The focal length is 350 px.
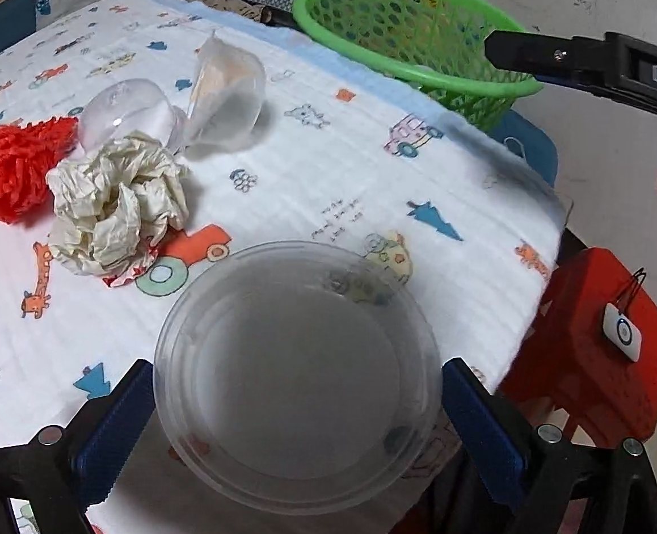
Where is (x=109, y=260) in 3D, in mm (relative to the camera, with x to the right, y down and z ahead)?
(-78, -2, 108)

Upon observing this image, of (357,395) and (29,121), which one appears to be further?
(29,121)

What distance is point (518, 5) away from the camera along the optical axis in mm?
622

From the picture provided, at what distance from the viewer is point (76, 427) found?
0.06 metres

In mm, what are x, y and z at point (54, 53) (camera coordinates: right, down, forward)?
(-306, -248, 249)

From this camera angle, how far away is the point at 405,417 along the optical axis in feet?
0.38

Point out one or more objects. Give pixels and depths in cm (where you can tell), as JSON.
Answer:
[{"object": "basket", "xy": [411, 32], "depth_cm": 39.6}, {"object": "red stool", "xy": [597, 348]}, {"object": "crumpled paper wad", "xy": [116, 202], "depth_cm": 10.7}, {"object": "clear round plastic lid", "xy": [297, 377]}, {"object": "red mesh ball", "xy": [13, 167]}]

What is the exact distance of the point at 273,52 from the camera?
245mm

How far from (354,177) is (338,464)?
13.4 centimetres

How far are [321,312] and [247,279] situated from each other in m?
0.03

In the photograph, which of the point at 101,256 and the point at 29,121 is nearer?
the point at 101,256

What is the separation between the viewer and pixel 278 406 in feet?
0.38

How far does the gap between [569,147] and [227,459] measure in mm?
1084

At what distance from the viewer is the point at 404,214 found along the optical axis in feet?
0.56

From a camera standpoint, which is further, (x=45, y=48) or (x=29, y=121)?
(x=45, y=48)

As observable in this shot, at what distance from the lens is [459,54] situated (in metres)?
0.39

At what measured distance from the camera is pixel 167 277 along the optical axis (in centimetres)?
13.4

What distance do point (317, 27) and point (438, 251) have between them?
221mm
